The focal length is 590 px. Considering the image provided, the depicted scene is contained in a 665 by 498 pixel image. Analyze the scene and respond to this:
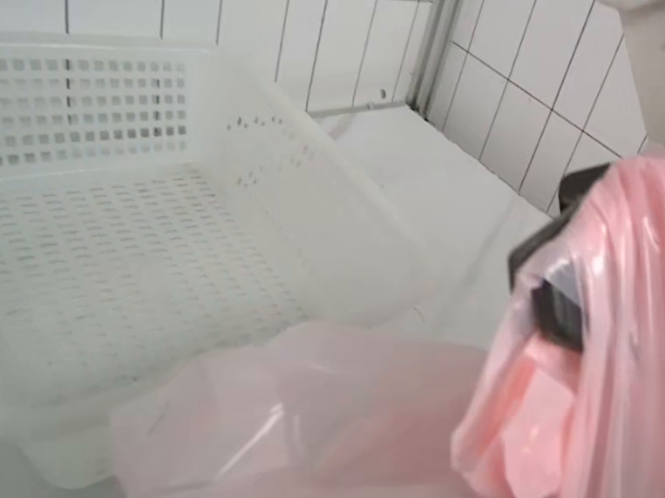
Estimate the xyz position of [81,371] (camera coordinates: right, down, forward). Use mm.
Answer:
(-140, 67, 412)

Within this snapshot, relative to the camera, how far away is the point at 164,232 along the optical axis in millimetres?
523

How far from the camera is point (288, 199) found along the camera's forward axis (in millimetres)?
517

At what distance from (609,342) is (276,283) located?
41.5cm

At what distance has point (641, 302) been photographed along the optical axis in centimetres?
9.4

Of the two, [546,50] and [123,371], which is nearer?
[123,371]

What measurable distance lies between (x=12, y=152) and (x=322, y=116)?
0.320 metres

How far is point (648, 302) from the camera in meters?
0.094

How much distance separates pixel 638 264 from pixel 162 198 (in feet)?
1.628

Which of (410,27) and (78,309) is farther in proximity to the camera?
(410,27)

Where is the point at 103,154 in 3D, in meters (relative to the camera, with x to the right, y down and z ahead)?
(-0.183, -0.077, 0.576)

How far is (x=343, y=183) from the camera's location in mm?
464

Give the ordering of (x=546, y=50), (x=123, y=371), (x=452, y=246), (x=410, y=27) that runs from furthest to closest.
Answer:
(x=410, y=27), (x=546, y=50), (x=452, y=246), (x=123, y=371)

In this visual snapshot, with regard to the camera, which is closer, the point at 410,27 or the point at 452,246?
the point at 452,246

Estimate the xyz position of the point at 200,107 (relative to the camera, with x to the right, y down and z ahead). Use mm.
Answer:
(-112, -124, 596)

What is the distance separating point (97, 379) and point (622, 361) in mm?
368

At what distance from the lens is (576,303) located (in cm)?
9.6

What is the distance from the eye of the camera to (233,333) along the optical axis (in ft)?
1.489

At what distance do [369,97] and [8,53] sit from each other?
450mm

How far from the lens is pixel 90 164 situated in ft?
1.860

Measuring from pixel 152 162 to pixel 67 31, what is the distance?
12.0 centimetres

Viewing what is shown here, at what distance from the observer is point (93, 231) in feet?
1.670

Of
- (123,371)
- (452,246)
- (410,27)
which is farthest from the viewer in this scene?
(410,27)
